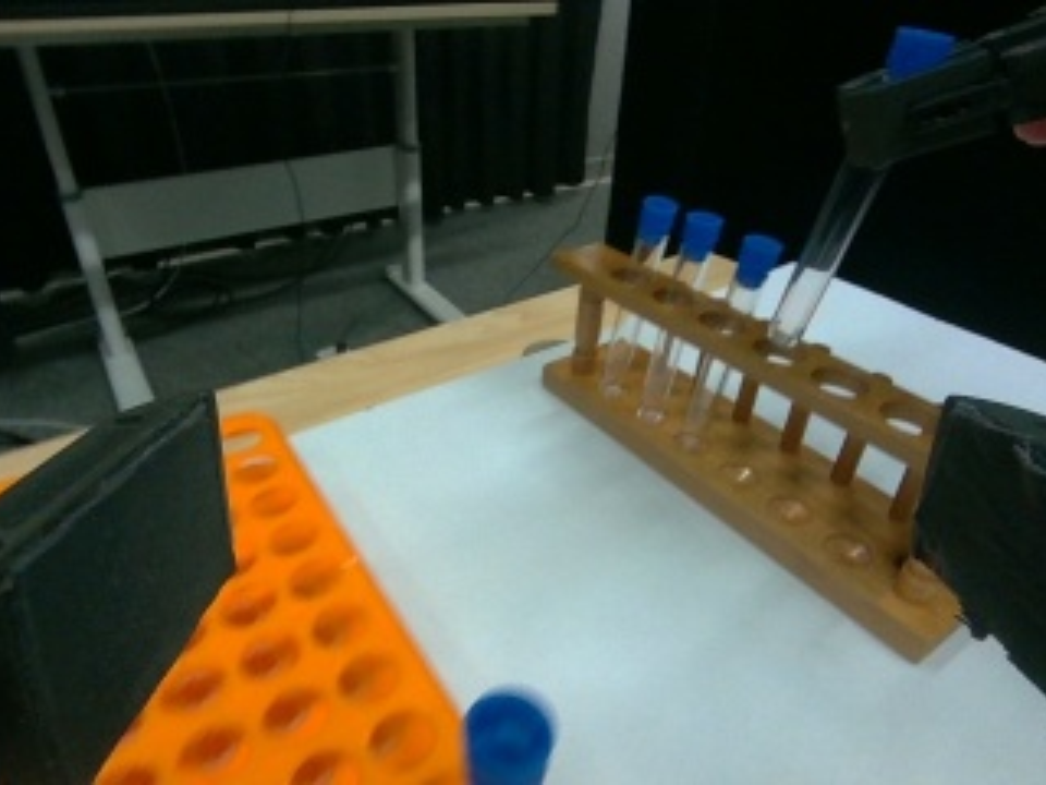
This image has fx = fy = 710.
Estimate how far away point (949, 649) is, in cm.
28.0
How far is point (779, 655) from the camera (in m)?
0.276
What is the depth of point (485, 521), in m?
0.334
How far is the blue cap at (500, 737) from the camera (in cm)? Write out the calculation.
Actual size: about 1.5 cm
Endpoints: (469, 737), (554, 737)
Size in pixels = 554 - 469 = 85 px
Depth = focal length * actual size / size in pixels = 710 * 1.5 / 85 = 12.5 cm
